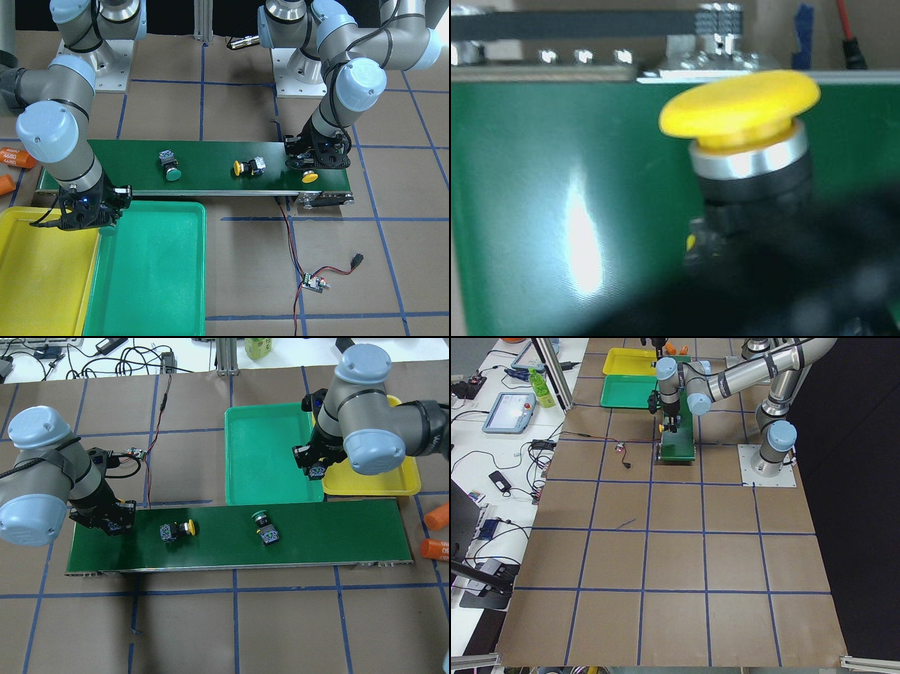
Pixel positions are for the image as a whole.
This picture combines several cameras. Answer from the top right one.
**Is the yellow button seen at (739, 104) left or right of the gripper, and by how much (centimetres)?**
Looks like 1.2 centimetres left.

